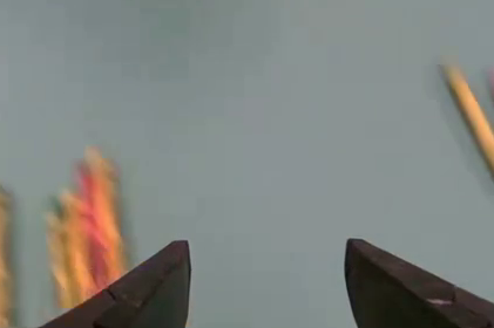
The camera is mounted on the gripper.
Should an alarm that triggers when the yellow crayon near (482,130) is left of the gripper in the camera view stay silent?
yes
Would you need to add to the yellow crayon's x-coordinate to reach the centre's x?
no
